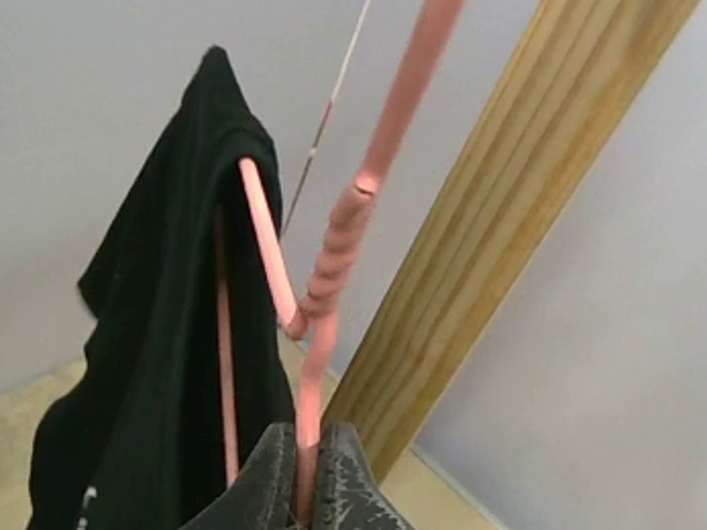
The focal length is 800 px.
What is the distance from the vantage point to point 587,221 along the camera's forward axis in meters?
0.653

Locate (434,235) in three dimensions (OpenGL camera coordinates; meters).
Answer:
(0.035, 0.012, -0.338)

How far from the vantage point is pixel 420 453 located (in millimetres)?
792

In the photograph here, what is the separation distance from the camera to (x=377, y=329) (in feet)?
1.230

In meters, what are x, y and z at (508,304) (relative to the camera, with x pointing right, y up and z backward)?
(0.142, -0.037, -0.724)

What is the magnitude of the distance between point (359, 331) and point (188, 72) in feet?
1.148

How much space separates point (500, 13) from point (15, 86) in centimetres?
37.4

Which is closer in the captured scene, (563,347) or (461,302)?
(461,302)

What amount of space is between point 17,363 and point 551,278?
0.461m

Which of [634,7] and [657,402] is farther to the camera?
[657,402]

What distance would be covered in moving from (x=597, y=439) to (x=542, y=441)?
0.057 metres

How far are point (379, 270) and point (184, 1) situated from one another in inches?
13.57

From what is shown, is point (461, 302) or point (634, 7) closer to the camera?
point (634, 7)

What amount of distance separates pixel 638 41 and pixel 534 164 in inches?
2.22

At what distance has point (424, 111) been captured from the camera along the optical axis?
72.3 cm

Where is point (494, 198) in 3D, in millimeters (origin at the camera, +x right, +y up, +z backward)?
(56, 26, -317)

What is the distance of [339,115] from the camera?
0.788m

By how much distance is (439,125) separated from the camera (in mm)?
718

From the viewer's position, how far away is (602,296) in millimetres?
663

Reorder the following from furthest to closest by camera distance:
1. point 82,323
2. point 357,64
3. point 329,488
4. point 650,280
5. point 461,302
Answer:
point 357,64, point 82,323, point 650,280, point 461,302, point 329,488

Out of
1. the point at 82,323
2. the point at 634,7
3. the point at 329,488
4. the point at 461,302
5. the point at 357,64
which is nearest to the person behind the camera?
the point at 329,488

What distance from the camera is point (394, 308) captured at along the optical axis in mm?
365

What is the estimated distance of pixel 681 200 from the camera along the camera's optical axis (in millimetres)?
600
